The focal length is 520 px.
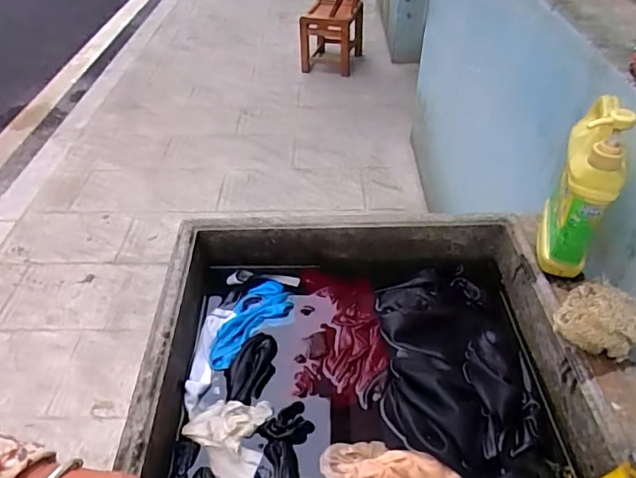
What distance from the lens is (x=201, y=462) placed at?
60.9 centimetres

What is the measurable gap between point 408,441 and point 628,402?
0.815 feet

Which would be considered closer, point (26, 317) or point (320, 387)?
point (320, 387)

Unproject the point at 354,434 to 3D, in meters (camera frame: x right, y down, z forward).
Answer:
(0.045, 0.243, 0.640)

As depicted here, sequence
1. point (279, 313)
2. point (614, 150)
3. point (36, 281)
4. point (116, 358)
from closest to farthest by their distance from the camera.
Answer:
1. point (614, 150)
2. point (279, 313)
3. point (116, 358)
4. point (36, 281)

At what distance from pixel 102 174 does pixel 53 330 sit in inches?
30.61

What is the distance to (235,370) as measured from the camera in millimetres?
686

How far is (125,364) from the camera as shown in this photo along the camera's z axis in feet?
4.764

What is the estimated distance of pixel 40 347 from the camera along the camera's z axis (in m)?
1.517

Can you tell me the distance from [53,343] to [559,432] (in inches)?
55.07

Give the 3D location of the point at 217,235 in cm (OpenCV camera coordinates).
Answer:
(-15.8, -0.6, 81.2)

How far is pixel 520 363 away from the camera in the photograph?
27.29 inches

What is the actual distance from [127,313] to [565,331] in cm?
130.2

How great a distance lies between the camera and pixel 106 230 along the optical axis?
186.4 cm

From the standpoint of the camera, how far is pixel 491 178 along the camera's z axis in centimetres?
176.4

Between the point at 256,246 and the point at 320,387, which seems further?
the point at 256,246

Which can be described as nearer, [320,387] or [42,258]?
[320,387]

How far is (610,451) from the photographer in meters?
0.537

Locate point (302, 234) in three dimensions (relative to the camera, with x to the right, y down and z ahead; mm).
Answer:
(-24, -8, 810)

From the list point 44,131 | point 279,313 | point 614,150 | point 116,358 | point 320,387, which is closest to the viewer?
point 614,150

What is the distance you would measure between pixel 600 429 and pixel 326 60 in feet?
7.559

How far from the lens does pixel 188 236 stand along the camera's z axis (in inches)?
30.66

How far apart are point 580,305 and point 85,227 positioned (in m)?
1.718
